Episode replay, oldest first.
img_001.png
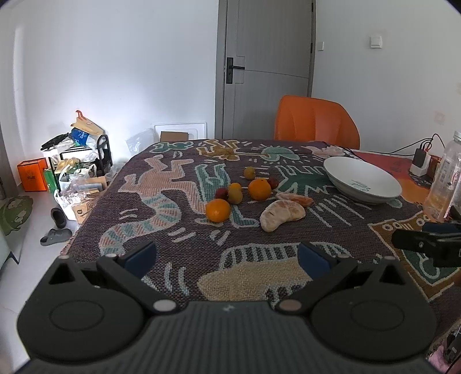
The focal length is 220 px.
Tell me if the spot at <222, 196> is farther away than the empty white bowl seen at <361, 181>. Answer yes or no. no
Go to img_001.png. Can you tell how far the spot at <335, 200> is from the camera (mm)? 381
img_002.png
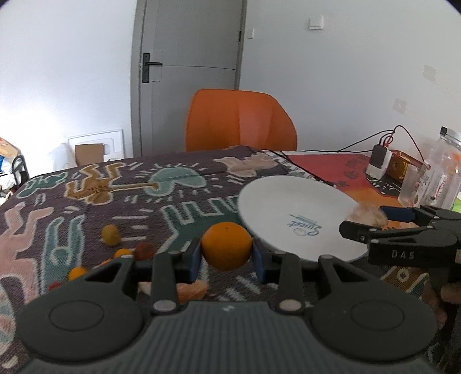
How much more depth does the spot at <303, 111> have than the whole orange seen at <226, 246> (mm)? 977
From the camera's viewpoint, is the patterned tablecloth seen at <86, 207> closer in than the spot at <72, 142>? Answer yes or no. yes
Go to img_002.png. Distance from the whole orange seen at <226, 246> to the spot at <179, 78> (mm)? 1654
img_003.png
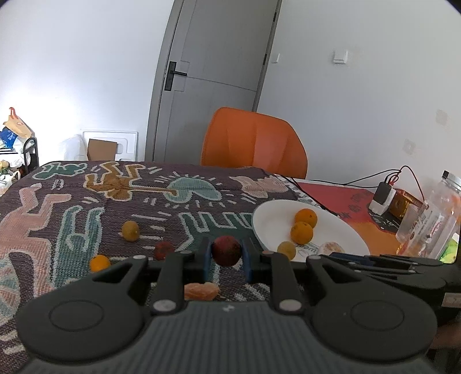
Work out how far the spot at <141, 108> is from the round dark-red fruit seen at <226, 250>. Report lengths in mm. 1637
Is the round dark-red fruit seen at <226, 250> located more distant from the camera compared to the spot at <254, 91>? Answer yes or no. no
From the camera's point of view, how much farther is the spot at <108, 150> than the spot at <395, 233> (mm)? 980
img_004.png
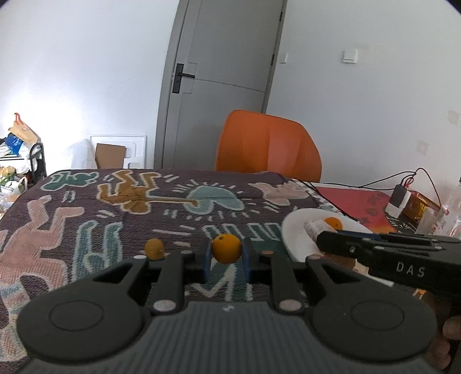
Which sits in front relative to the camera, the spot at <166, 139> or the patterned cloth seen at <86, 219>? patterned cloth seen at <86, 219>
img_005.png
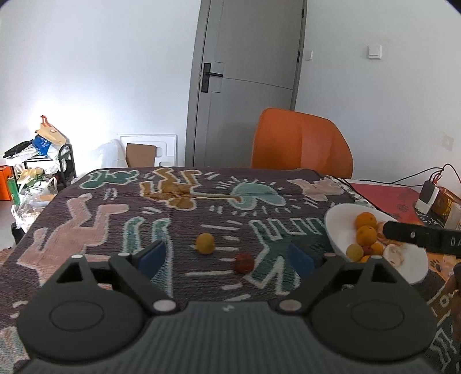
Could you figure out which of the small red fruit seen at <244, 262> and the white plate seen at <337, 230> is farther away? white plate
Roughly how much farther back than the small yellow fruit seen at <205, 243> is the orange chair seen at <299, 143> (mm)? 574
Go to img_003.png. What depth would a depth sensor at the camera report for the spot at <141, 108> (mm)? 1461
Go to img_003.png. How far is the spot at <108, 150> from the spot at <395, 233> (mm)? 1777
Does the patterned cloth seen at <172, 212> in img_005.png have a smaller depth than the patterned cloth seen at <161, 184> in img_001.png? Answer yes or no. yes
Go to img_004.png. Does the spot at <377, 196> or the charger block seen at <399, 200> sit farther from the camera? spot at <377, 196>
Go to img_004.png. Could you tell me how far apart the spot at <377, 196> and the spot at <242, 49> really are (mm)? 1471
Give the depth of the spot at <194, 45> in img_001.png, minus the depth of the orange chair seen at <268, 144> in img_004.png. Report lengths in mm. 601
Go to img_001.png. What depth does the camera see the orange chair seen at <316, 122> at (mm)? 967
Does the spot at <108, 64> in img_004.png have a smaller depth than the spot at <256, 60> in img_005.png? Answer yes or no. yes
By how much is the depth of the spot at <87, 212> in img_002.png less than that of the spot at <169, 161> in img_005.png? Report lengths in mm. 1391
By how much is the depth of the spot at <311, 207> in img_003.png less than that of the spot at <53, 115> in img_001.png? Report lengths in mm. 1112
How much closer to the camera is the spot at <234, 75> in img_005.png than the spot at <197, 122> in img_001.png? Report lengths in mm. 308
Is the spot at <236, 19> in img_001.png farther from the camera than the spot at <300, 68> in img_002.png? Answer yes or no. yes
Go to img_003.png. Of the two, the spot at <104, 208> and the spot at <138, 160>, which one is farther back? spot at <138, 160>
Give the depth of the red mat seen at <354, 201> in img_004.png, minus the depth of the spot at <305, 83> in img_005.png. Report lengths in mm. -932
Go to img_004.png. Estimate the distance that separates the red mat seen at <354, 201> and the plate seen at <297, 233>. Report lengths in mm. 385
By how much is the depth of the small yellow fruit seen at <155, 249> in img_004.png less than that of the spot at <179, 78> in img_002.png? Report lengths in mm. 1212
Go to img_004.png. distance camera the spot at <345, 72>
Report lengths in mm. 920
